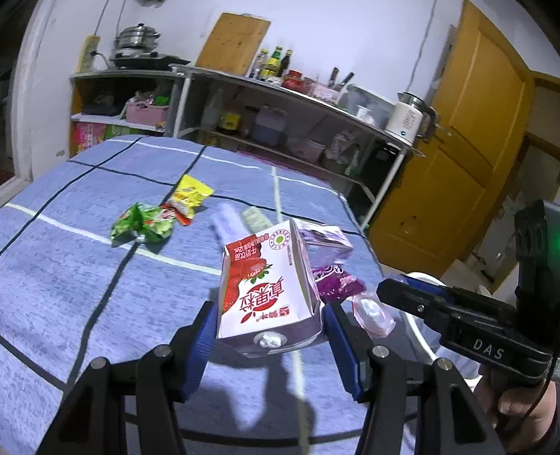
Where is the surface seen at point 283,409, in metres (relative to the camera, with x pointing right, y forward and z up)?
(0.004, 0.128, -0.129)

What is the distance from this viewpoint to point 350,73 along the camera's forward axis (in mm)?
1109

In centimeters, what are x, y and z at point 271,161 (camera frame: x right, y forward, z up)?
(-4.4, 124.0, 36.6)

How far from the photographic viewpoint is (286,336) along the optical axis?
98 millimetres

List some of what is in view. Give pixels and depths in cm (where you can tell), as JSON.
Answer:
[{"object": "strawberry milk carton", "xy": [266, 288], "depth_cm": 11.0}, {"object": "green wrapper", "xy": [142, 226], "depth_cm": 19.5}, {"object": "yellow packet", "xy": [189, 194], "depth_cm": 27.0}, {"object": "blue checked tablecloth", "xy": [67, 288]}]

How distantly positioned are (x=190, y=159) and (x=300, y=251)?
15.24 inches

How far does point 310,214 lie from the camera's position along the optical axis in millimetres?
396

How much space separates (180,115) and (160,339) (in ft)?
3.254

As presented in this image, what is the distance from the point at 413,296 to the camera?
134 millimetres

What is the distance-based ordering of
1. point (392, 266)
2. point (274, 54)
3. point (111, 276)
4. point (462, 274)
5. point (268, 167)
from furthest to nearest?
point (462, 274) → point (392, 266) → point (274, 54) → point (268, 167) → point (111, 276)

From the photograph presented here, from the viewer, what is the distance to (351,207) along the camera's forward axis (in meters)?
1.406

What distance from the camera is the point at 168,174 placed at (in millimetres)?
351

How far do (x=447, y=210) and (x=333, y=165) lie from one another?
793 millimetres

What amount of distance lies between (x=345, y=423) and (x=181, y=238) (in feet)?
0.799

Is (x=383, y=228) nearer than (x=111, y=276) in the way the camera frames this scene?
No

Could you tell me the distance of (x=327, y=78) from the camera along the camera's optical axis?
113.3cm

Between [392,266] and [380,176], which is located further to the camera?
[392,266]

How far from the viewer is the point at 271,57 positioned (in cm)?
104.6
